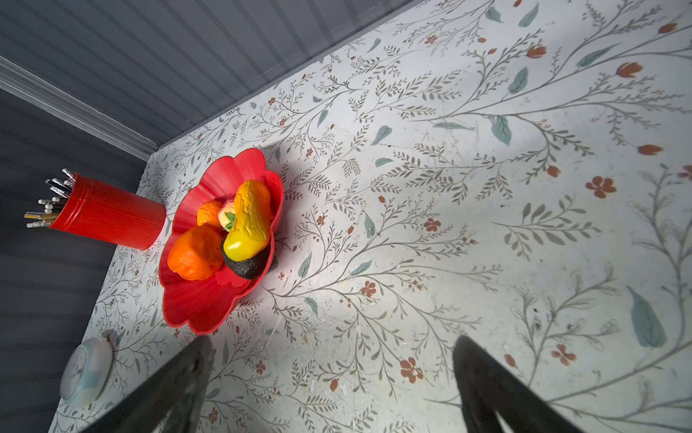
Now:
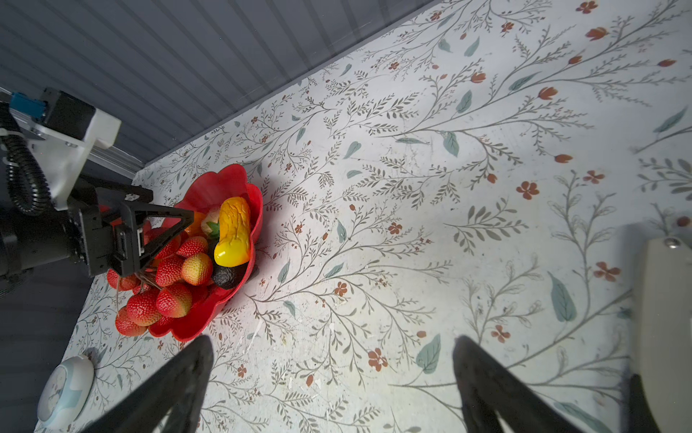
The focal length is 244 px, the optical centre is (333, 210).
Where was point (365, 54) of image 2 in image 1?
[396, 27]
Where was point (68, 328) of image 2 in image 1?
[87, 308]
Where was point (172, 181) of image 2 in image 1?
[187, 165]
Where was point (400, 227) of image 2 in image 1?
[438, 224]
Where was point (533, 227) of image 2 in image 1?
[608, 231]
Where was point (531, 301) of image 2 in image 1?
[604, 319]
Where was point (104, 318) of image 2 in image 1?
[122, 301]
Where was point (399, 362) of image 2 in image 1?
[437, 376]
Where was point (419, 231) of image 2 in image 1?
[461, 230]
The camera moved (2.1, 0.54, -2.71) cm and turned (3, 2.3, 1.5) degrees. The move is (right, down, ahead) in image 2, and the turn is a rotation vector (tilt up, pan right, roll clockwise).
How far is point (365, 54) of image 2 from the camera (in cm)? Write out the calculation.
In image 1: (396, 27)
Lens distortion: small, but non-square pixels can throw off triangulation
Depth ≈ 41.8 cm
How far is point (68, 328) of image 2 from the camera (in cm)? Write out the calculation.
In image 1: (87, 308)
Lens distortion: small, but non-square pixels can throw off triangulation
Depth ≈ 59.2 cm
